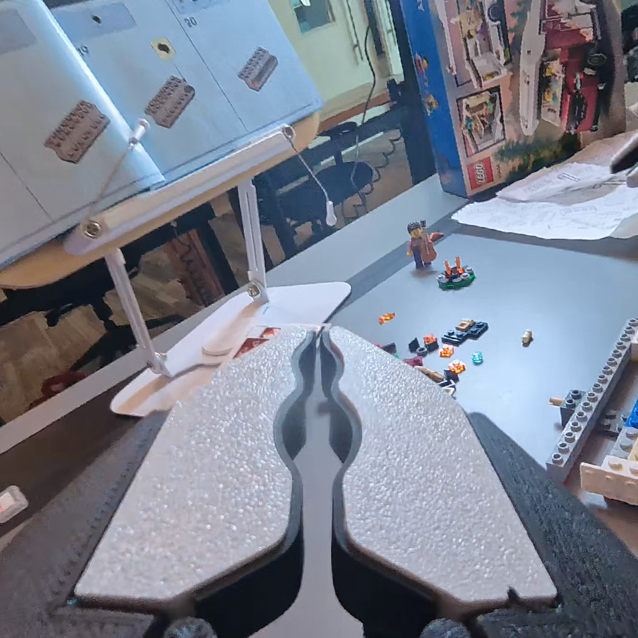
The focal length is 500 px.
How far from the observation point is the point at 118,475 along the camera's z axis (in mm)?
79

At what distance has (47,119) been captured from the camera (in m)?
0.324

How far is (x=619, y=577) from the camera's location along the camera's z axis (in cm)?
6.3

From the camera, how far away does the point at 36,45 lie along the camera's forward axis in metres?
0.327

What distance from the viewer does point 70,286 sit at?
1.868m

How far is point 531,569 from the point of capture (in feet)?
0.211

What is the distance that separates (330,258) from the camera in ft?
2.020

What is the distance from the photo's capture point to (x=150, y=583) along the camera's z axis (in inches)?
2.44

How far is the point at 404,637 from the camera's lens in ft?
0.219
